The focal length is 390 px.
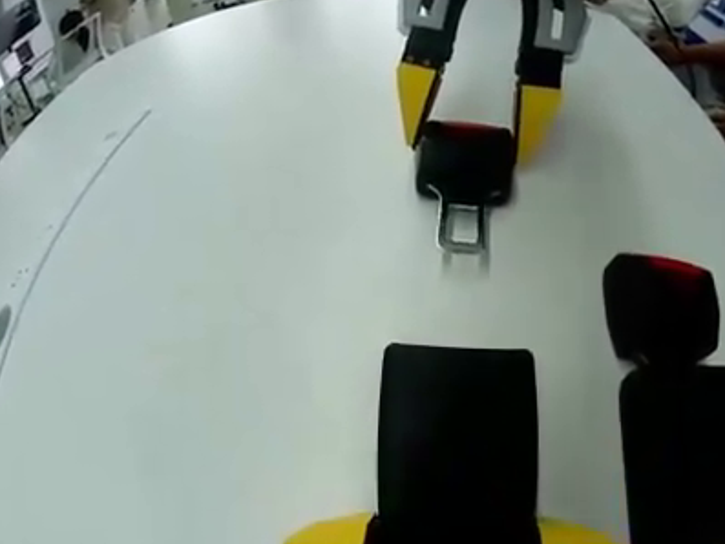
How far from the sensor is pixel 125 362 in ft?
0.56

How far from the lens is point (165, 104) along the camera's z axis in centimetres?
33.2

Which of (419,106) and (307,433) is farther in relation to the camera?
(419,106)

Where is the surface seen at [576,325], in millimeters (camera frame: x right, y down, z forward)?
(92, 22, 149)

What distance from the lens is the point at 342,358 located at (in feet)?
0.51

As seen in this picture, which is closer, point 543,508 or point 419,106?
point 543,508

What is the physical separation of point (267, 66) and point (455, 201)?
0.27m

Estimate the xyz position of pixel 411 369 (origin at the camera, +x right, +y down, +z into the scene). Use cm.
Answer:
(1.5, 3.1, 11.8)

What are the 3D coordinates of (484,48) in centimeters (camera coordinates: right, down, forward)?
(10.3, -22.2, 31.9)

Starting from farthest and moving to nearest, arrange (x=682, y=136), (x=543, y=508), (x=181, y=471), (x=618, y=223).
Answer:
(x=682, y=136)
(x=618, y=223)
(x=181, y=471)
(x=543, y=508)

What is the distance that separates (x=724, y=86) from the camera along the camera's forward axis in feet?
1.84

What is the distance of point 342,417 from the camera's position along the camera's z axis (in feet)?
0.46

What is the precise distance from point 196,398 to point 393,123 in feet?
0.65

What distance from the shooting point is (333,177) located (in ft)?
0.72

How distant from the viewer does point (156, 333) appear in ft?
0.58

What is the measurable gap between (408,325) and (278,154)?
0.488 ft

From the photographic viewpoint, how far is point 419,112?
0.20 metres

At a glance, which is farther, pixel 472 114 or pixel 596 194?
pixel 472 114

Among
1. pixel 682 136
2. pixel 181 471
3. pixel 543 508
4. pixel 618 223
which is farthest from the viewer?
pixel 682 136

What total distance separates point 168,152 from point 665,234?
13.68 inches

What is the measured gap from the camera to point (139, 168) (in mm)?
268

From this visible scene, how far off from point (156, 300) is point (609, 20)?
665 millimetres

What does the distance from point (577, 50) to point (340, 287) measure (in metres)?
0.18
